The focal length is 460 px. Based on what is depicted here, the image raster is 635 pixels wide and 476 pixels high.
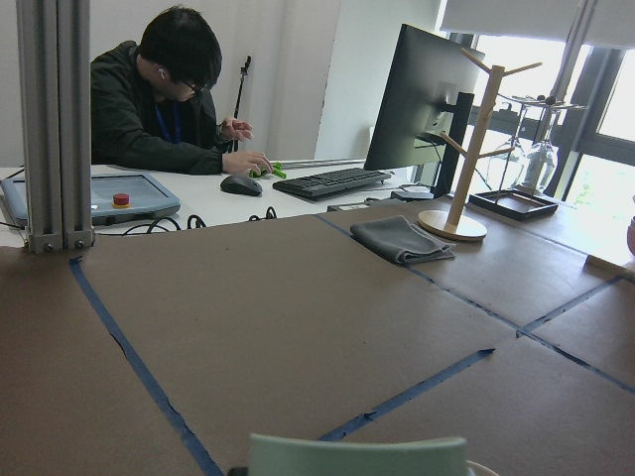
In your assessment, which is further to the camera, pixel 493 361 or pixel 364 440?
pixel 493 361

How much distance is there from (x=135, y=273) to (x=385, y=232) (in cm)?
38.6

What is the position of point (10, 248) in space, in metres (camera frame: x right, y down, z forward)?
(-0.351, 0.010, 0.524)

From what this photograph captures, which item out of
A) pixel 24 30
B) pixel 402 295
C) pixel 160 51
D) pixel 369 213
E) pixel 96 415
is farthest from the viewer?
pixel 160 51

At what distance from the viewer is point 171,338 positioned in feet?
1.40

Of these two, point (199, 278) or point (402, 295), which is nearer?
point (199, 278)

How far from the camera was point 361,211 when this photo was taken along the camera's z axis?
33.83 inches

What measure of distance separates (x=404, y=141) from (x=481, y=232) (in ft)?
1.21

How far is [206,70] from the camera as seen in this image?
1344 millimetres

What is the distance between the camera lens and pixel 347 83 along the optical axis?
7.776 ft

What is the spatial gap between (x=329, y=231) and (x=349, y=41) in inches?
71.43

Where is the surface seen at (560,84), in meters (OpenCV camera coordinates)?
(0.618, -0.396, 1.171)

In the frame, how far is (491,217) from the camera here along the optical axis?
3.193 ft

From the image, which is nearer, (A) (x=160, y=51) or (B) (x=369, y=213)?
(B) (x=369, y=213)

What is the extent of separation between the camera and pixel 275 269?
0.59 meters

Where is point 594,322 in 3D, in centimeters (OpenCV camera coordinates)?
(36.0, 10.8, 59.6)

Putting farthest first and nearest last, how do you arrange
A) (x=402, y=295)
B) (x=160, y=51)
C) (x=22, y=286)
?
(x=160, y=51) → (x=402, y=295) → (x=22, y=286)

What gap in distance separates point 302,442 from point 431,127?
1123 mm

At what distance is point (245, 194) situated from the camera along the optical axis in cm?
117.5

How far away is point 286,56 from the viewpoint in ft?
8.12

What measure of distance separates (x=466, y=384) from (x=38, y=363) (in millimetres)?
372

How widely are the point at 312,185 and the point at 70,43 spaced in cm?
83.3

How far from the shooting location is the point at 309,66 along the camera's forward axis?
236.3cm
